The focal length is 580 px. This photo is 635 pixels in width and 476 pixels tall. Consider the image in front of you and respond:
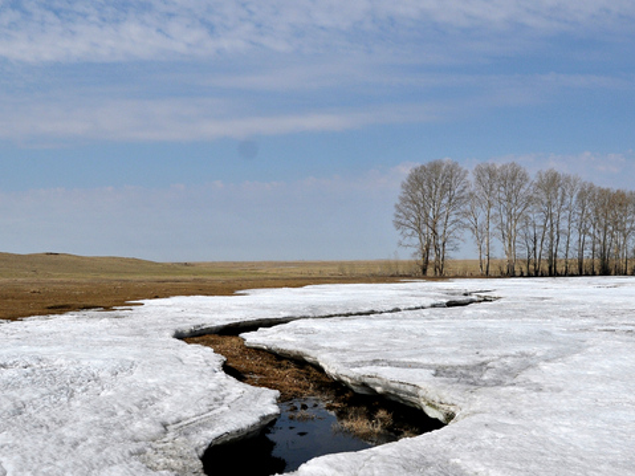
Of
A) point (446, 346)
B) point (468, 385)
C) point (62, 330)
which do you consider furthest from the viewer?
point (62, 330)

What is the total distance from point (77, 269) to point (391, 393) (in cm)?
6164

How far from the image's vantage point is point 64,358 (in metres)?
10.2

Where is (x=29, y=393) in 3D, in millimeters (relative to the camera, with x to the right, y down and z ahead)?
(-3718, 2023, 7733)

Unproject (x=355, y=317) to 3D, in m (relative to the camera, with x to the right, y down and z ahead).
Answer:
(1.20, 2.45, 17.72)

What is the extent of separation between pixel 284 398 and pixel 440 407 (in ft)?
9.68

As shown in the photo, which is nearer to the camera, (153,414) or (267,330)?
(153,414)

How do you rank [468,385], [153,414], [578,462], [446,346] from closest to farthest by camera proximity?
[578,462] → [153,414] → [468,385] → [446,346]

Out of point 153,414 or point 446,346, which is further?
point 446,346

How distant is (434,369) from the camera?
955 centimetres

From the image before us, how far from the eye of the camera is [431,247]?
5558 centimetres

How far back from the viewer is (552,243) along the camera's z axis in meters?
61.0

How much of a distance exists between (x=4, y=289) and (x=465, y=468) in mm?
34628

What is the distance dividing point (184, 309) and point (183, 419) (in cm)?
1348

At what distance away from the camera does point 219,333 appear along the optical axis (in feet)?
51.5

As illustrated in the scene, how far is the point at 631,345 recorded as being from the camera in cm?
1149

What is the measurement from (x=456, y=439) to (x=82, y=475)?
360 cm

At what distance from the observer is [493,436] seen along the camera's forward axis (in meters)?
6.00

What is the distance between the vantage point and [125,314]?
60.4 ft

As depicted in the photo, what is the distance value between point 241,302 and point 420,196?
35.6 metres

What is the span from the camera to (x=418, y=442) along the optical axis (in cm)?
598

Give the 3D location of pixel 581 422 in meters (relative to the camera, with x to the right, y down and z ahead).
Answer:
(3.01, 2.10, 6.42)

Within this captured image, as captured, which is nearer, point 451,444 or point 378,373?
point 451,444
